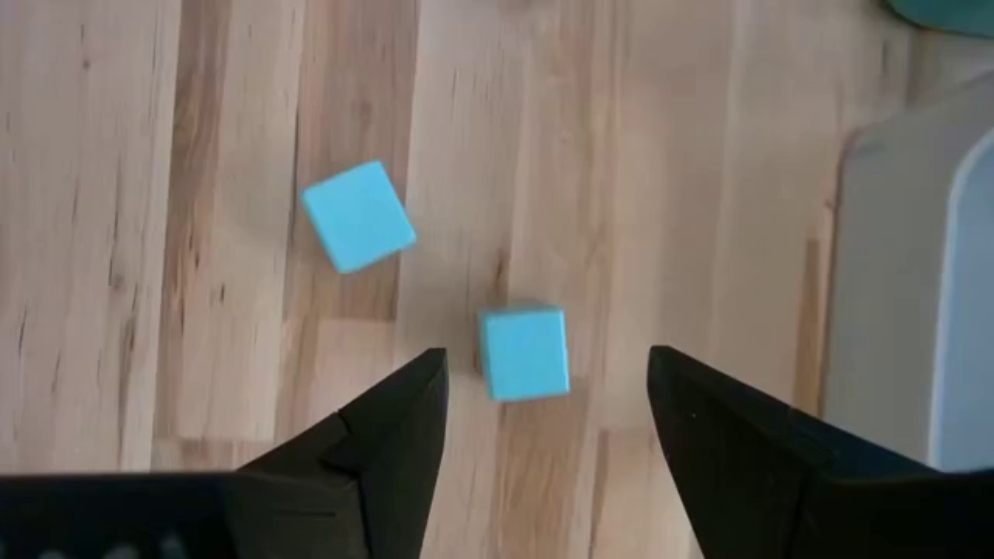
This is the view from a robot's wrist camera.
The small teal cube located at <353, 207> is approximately 3 cm in width.
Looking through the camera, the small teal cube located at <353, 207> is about 17 cm away.
